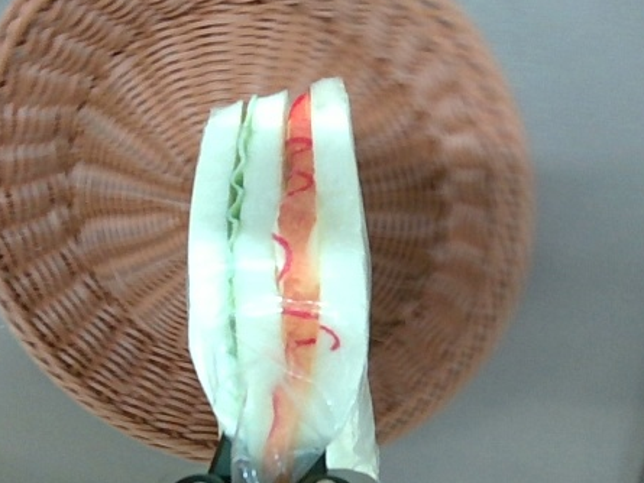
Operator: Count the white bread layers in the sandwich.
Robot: Three layers
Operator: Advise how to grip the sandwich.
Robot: Gently, without squashing it
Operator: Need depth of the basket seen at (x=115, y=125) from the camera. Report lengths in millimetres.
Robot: approx. 321 millimeters
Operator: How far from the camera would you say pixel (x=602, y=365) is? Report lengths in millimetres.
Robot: approx. 340 millimeters
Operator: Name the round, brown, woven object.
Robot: It is a wicker-style basket.
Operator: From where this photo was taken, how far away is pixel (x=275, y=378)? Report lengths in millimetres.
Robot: approx. 135 millimeters
